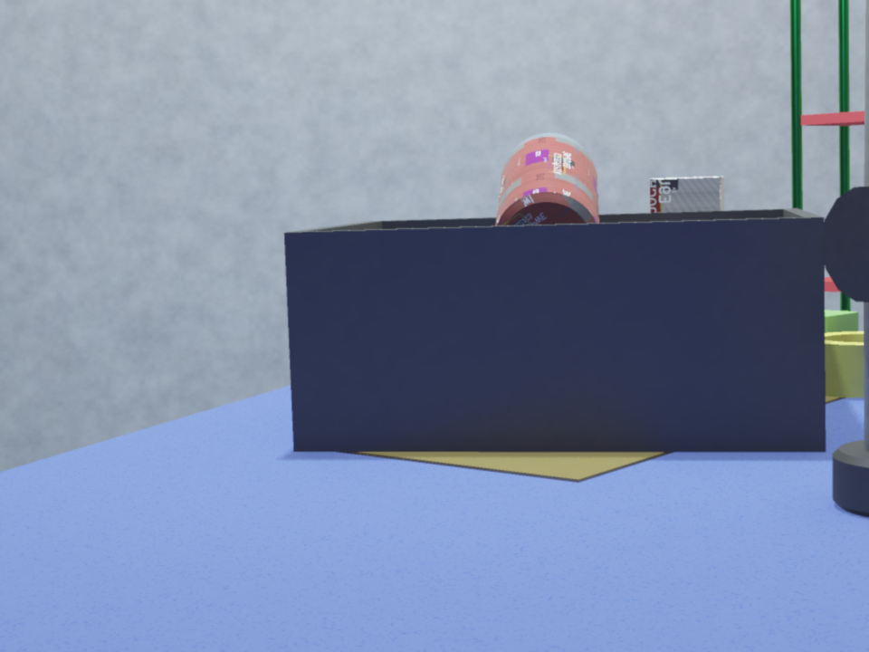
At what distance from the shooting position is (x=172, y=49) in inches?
147.28

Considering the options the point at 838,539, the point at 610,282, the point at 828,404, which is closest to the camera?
the point at 838,539

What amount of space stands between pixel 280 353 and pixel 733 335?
284.0 centimetres

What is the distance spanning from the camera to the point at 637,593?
713mm

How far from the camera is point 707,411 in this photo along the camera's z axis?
105.8 cm

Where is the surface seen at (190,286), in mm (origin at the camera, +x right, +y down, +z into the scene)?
(-643, -104, 3800)

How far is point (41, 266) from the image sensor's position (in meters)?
3.79

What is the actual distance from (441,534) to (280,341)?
299.8 centimetres

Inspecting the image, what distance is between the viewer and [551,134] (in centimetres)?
124.7

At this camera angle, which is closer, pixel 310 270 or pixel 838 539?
pixel 838 539

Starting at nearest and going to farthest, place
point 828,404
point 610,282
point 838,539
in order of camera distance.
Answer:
point 838,539
point 610,282
point 828,404

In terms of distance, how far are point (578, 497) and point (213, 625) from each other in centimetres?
32.0

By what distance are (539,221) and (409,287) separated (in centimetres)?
12.3

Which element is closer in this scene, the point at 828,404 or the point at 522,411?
the point at 522,411

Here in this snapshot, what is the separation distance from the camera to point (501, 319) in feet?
3.54

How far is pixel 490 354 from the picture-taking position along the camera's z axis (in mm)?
1083

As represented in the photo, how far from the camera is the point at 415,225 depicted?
1.38 meters

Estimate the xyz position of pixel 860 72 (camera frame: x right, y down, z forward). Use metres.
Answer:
(1.108, -0.658, 3.750)

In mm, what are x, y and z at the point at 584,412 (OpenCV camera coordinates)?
(112, 64, 1074)

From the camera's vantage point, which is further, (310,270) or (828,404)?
(828,404)

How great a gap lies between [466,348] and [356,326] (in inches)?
3.41

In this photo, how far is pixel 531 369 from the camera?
1.08m

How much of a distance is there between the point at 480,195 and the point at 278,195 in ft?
1.74
